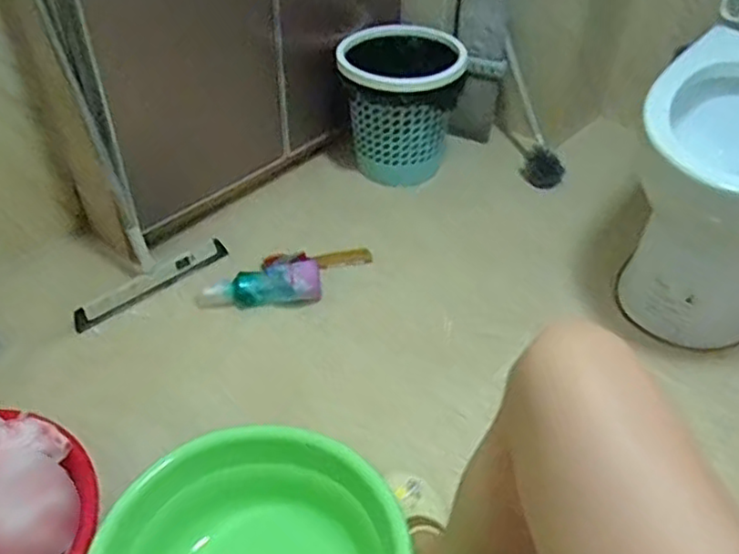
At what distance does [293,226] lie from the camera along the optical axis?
4.497 ft

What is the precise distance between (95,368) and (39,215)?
0.945ft

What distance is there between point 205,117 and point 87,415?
0.617 metres

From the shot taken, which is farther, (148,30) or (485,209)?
(485,209)

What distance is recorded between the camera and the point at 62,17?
971 mm

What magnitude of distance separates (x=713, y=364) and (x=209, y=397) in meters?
0.820

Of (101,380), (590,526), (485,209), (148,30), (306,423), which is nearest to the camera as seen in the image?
(590,526)

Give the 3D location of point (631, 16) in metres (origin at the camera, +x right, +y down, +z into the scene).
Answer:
(0.533, -0.531, 1.365)

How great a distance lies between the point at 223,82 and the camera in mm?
1326

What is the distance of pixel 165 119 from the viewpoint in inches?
52.84

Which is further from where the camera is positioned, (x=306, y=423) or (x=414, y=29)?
(x=414, y=29)

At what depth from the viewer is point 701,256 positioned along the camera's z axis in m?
1.068

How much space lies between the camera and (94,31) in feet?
4.068

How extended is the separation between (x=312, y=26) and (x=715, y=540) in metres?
1.121

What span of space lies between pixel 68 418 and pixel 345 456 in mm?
539

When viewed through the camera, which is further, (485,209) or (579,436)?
(485,209)

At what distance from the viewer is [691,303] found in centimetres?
111.0

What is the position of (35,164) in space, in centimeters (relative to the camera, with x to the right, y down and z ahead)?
(-58.2, -19.6, 116.5)

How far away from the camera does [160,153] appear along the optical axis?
136.2 cm

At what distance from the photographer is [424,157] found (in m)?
1.397

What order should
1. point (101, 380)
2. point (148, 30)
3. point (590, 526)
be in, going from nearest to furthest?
point (590, 526) < point (101, 380) < point (148, 30)

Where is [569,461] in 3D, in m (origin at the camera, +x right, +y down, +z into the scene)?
(0.135, 0.125, 0.452)

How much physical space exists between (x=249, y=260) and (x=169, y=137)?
11.93 inches
